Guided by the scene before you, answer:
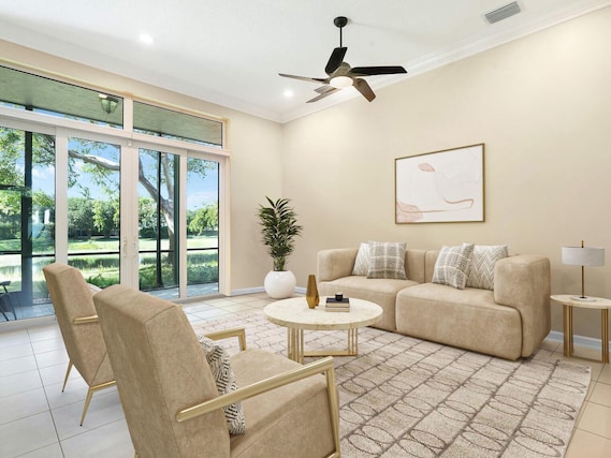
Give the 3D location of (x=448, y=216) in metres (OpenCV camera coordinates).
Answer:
(1.78, -0.16, 4.11)

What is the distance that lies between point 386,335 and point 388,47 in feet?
11.1

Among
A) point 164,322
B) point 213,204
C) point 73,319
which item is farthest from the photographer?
point 213,204

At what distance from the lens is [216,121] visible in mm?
5701

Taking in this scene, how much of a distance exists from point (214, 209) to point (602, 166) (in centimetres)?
509

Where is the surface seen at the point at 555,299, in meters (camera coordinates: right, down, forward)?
(2.19, 0.62, 2.86)

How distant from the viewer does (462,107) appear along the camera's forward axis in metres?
4.01

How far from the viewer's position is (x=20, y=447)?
70.0 inches

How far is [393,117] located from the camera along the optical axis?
4.71m

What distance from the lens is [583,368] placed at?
2.59 m

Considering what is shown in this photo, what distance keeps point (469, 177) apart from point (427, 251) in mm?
1009

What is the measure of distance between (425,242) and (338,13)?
285 centimetres

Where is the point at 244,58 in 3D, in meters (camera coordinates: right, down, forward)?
(-0.79, -2.22, 4.37)

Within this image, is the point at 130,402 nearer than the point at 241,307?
Yes

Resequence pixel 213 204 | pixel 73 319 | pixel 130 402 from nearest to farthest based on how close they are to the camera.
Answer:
pixel 130 402
pixel 73 319
pixel 213 204

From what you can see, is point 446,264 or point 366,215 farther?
point 366,215

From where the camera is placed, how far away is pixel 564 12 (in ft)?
10.6

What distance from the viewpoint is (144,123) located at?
4.88m

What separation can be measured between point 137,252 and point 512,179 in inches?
191

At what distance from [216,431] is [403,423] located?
1.29 meters

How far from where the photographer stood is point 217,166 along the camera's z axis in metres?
5.74

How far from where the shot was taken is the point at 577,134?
320 centimetres

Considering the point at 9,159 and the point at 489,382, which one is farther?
the point at 9,159
